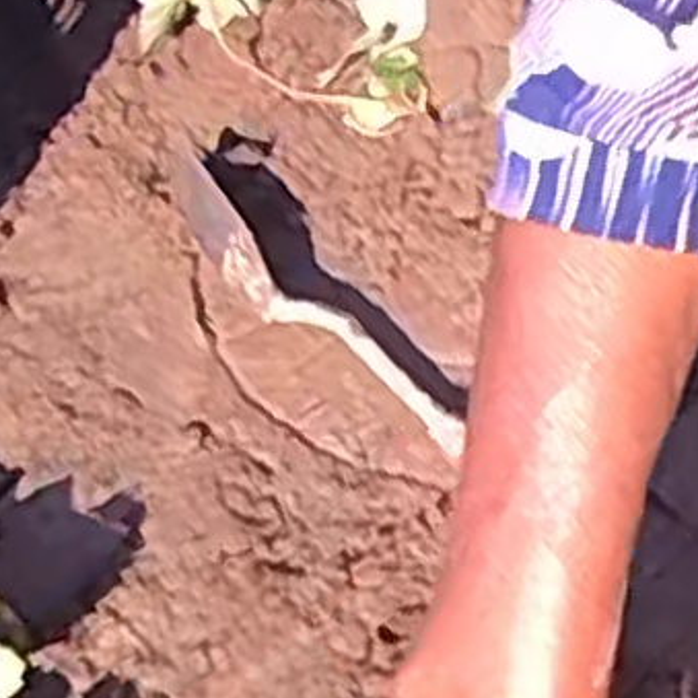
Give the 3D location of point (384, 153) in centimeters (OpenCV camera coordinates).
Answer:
(1.7, -9.7, 72.5)

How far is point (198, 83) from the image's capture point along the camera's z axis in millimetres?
758

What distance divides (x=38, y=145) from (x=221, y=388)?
0.179 m

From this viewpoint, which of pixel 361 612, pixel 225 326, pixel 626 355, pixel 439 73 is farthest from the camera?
pixel 439 73

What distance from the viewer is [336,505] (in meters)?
0.613

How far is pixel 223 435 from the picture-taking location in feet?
2.080

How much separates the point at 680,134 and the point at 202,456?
1.052 ft

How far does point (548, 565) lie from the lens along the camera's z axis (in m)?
0.366

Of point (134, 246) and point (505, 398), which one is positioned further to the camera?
point (134, 246)

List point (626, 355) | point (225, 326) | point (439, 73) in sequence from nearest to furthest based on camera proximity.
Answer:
point (626, 355)
point (225, 326)
point (439, 73)

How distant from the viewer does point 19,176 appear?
2.383ft

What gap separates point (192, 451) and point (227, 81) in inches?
8.75

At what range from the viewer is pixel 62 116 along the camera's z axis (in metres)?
0.746

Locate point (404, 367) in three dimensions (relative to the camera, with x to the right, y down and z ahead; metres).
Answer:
(0.024, 0.007, 0.632)

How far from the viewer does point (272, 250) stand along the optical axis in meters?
0.685

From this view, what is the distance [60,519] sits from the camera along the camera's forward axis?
61.0 cm

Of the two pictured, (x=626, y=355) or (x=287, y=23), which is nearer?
(x=626, y=355)

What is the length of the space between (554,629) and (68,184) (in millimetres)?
429

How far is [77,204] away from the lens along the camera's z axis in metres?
0.716

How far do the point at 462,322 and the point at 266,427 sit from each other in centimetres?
10.4

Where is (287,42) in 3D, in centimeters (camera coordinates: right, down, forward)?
(-3.2, -15.7, 74.1)

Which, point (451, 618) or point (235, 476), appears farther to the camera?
point (235, 476)

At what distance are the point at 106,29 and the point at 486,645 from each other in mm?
518
